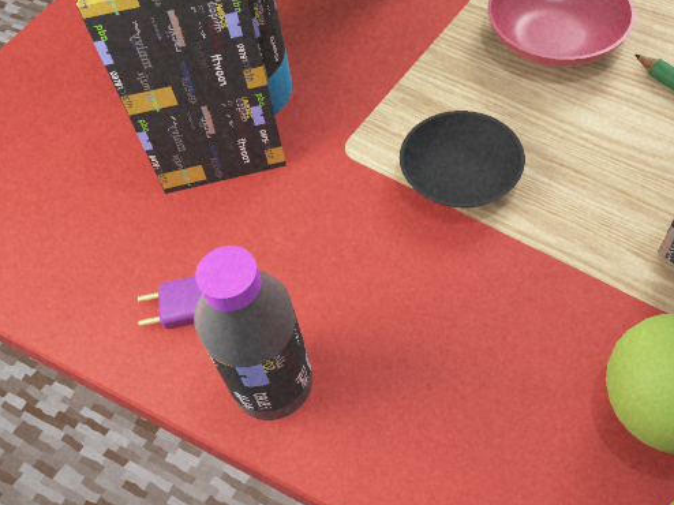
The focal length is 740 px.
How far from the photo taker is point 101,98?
63.3 cm

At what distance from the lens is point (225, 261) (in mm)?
369

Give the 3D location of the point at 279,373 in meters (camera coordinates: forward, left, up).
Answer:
(0.415, 0.032, -0.067)

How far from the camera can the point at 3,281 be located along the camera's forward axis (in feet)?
1.773

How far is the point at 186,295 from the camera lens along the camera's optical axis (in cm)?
50.1

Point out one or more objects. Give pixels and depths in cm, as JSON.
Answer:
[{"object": "bowl", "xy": [461, 159], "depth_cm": 55.6}]

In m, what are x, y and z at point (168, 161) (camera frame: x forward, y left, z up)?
(0.541, 0.122, 0.066)

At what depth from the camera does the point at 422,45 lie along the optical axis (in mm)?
633

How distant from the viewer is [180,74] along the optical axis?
477 millimetres

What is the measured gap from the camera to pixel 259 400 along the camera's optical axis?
43.7 cm

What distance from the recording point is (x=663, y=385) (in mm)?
383
